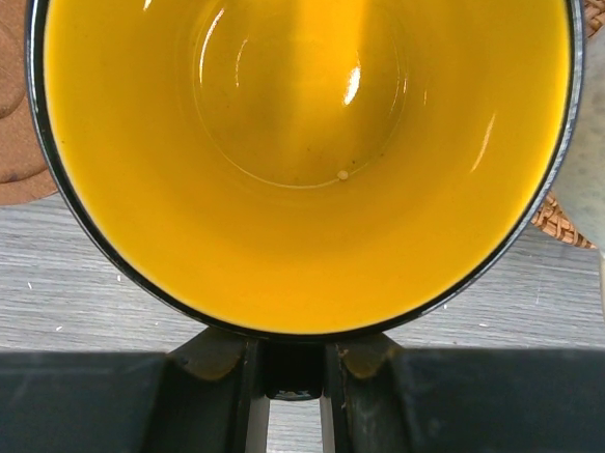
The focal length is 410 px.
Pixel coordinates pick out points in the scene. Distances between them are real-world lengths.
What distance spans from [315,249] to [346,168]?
0.049 metres

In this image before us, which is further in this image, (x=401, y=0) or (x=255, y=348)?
(x=401, y=0)

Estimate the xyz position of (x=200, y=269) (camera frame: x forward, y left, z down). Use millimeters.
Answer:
(88, 22, 9)

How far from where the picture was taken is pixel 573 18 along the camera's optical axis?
0.074 meters

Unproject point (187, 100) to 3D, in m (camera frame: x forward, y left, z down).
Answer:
(0.122, 0.034, -0.038)

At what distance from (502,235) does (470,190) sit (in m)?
0.014

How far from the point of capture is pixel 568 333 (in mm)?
194

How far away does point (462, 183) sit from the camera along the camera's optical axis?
92 millimetres

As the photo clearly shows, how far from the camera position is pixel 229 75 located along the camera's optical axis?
0.132 metres

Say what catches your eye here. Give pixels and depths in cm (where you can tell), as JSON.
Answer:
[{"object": "woven brown coaster", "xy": [557, 221]}, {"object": "yellow cup", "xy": [301, 140], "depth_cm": 14.1}]

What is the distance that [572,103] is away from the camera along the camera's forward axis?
0.077 m

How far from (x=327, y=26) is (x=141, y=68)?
0.063 m

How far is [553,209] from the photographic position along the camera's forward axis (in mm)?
171

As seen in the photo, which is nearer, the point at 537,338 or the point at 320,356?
the point at 320,356

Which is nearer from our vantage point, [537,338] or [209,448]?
[209,448]

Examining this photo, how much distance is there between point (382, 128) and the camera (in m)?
0.139

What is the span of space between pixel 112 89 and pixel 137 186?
2.1 cm

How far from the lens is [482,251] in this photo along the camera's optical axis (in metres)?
0.081
